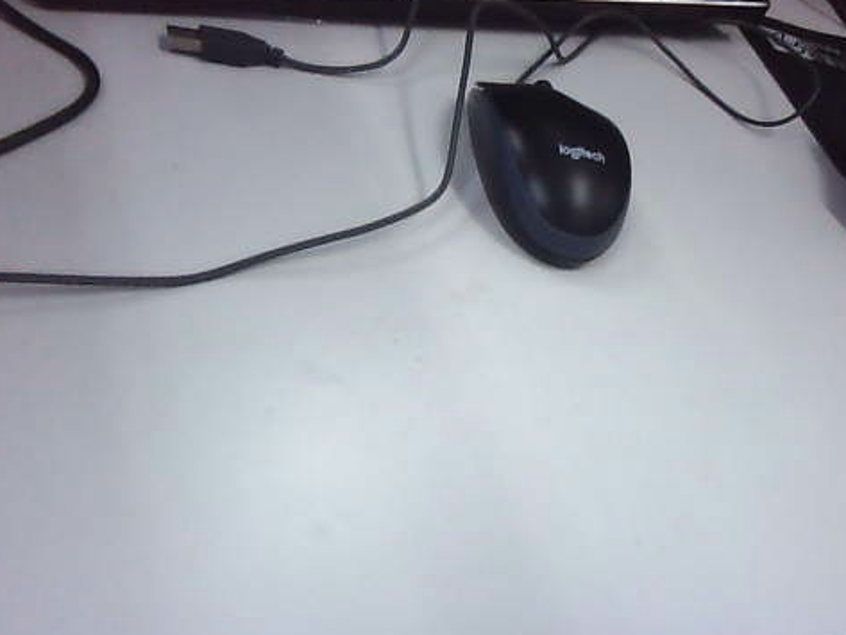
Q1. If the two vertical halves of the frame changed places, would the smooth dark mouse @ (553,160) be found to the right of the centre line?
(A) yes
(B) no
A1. B

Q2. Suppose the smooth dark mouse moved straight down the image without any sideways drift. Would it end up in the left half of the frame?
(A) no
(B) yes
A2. A

